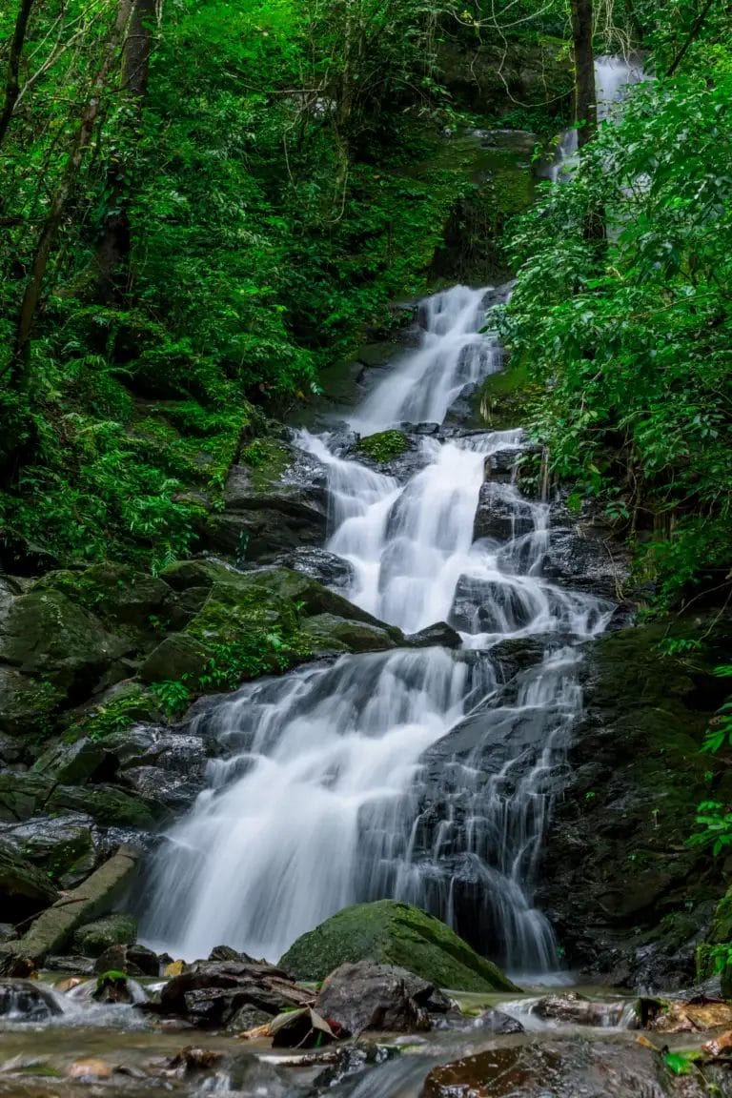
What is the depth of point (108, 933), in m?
5.762
